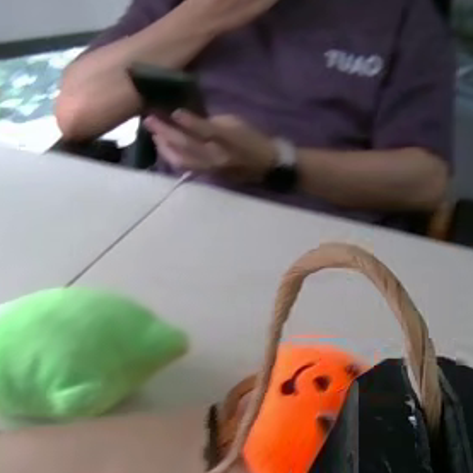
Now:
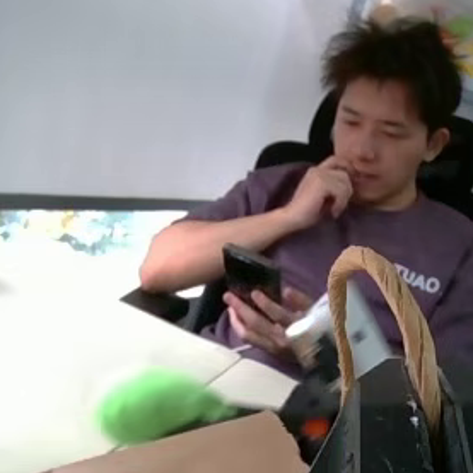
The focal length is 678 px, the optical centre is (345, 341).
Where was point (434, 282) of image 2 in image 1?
[375, 61]
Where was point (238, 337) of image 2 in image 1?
[174, 167]
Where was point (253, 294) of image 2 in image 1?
[176, 114]
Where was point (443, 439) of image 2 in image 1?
on the gripper
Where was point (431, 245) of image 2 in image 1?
[368, 22]
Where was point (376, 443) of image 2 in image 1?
on the gripper
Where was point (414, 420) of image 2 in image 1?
on the gripper
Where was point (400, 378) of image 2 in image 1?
on the gripper
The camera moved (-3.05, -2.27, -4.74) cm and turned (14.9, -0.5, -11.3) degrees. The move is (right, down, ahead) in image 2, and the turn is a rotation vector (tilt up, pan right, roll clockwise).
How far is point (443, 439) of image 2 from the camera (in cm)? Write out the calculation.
Same point in image 1: it moves with the camera, so can't triangulate
Estimated depth ≈ 7.6 cm
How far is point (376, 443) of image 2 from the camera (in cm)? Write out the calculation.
Same point in image 1: it moves with the camera, so can't triangulate
Estimated depth ≈ 7.1 cm
